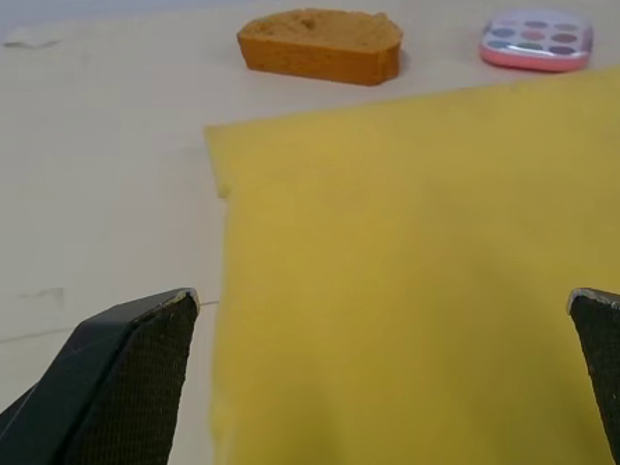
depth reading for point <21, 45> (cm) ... 51.6
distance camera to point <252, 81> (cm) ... 42.7
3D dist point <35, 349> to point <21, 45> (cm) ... 39.1
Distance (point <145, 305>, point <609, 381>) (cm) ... 7.5
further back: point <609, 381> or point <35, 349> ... point <35, 349>
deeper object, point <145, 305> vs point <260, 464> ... point <260, 464>
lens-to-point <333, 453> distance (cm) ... 16.1
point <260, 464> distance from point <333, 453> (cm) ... 2.2
